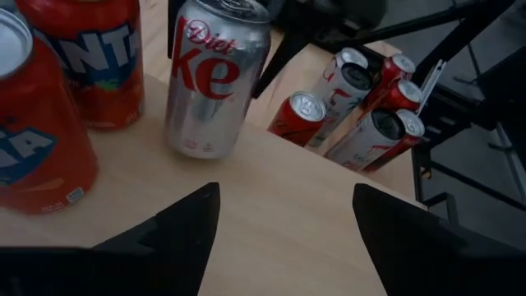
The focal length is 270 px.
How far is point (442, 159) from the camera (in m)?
2.014
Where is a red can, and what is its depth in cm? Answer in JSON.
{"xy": [297, 123], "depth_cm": 36.4}
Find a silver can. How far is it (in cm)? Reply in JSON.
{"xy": [222, 41], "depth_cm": 15.3}
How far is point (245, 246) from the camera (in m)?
0.221
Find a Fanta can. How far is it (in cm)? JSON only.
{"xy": [48, 160], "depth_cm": 14.5}
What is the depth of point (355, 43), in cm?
65.7
